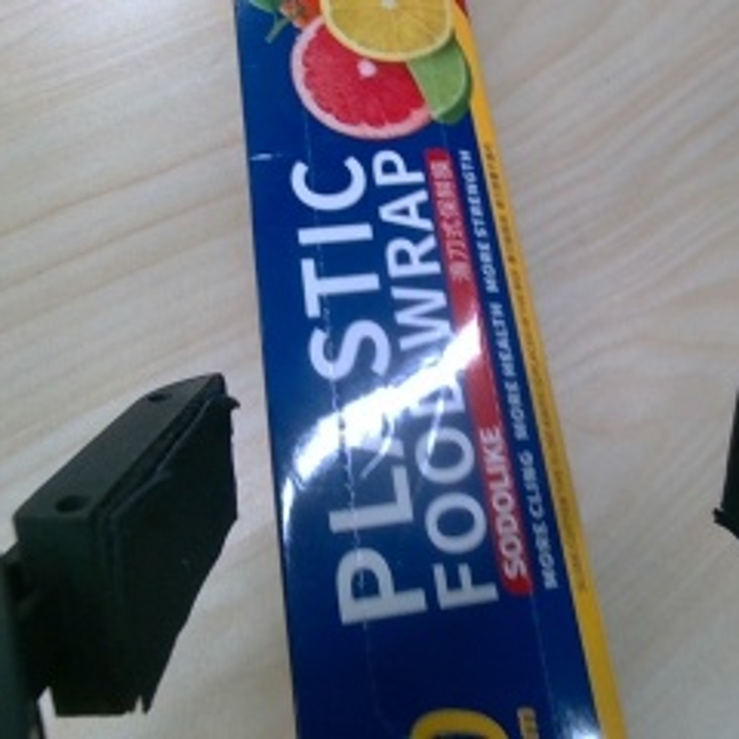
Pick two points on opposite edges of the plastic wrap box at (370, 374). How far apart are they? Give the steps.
Physical span ≈ 5.0 cm
Edges: (267, 384), (540, 359)
Span in pixels = √((540 - 267)² + (384 - 359)²) = 274 px
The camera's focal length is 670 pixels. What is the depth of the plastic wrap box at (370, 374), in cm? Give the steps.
Distance = focal length × physical span / span in pixels = 670 × 5.0 / 274 = 12.2 cm
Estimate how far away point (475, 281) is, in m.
0.128
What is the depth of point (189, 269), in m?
0.175
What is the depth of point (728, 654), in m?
0.167
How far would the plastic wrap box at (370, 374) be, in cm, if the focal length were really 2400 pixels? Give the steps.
Distance = focal length × physical span / span in pixels = 2400 × 5.0 / 274 = 43.8 cm
